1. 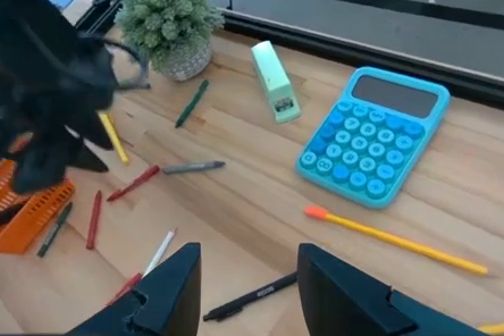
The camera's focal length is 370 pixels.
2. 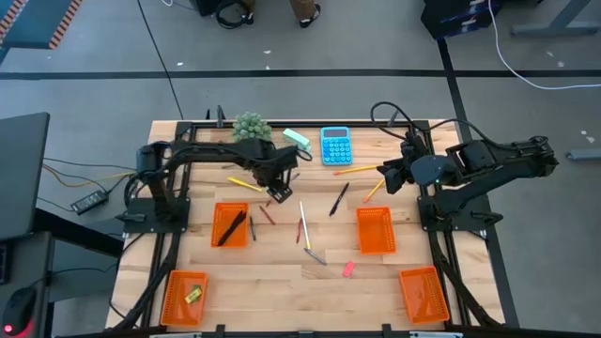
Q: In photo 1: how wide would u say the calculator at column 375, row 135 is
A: Something like 4.4 in.
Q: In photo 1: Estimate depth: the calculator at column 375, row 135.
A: Close to 15.7 in.
